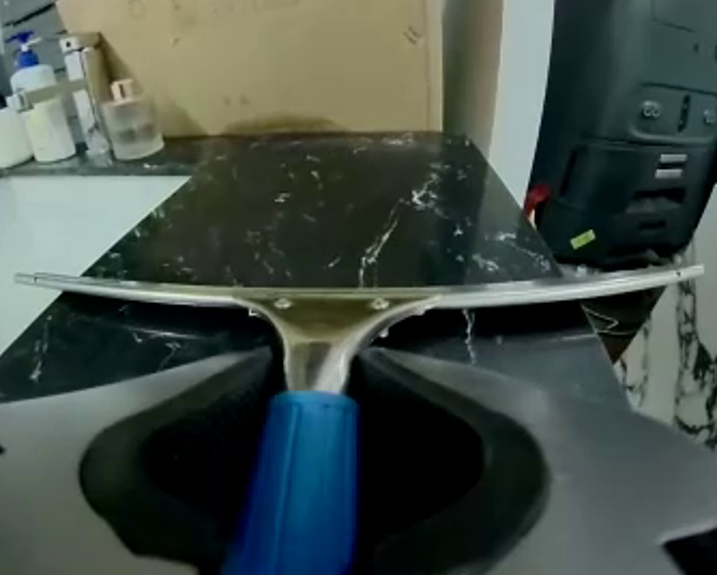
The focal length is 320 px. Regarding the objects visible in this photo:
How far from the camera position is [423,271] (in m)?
0.186

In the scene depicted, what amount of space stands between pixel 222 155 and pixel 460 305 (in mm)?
309

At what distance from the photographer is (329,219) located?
225 millimetres

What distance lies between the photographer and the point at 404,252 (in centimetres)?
19.9

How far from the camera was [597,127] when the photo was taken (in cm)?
60.7

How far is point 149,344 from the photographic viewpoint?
0.484 feet

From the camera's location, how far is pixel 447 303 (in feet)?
0.480

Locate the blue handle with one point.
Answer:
(293, 494)

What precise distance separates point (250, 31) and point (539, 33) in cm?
50.0

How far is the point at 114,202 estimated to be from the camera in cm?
25.3

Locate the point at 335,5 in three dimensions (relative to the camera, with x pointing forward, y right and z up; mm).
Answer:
(246, -15, 280)

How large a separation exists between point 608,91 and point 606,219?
1.081ft

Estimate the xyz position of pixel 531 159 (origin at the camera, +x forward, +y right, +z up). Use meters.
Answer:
(0.594, 0.358, 0.238)

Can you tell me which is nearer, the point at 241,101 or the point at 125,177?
the point at 125,177

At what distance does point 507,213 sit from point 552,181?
2.271 feet

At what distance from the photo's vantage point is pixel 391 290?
0.509 feet

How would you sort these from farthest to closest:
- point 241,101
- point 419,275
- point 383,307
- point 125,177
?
1. point 241,101
2. point 125,177
3. point 419,275
4. point 383,307

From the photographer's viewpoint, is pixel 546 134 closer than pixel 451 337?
No

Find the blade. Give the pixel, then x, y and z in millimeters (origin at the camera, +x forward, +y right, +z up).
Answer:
(353,297), at (149, -2, -4)
